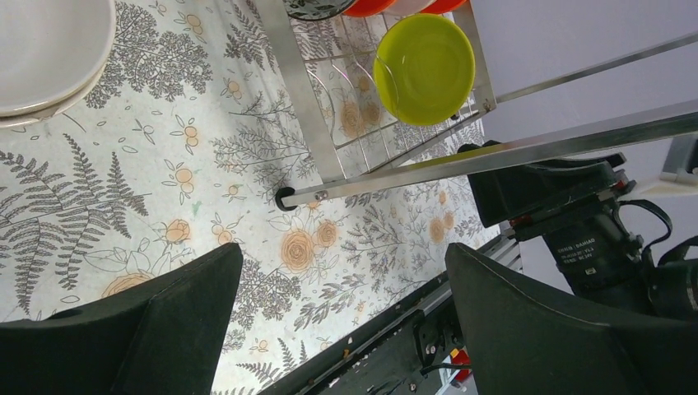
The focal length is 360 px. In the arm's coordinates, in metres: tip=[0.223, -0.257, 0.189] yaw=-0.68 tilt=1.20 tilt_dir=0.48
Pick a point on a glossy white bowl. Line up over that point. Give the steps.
Glossy white bowl: pixel (57, 32)
Spot straight below the gripper: (181, 249)
Offset right in the image ≈ -0.092 m
Offset up in the image ≈ 0.114 m
Image right, in the arm's axes = (cos(yaw), sin(yaw)) = (cos(-0.68), sin(-0.68)) = (0.778, -0.629)
Image up, in the arm's axes = (-sin(yaw), cos(yaw)) = (0.629, 0.778)
Move = offset right × image right + offset up × image up = -0.092 × (0.778, -0.629) + 0.114 × (0.629, 0.778) = (0.000, 0.147) m
Goal = tip + move = (0.223, -0.257) + (0.000, 0.147) = (0.223, -0.110) m
Length of the move = √(0.000² + 0.147²) = 0.147 m
Lined up before moving (within 0.02 m)? 0.147 ≥ 0.02, so no
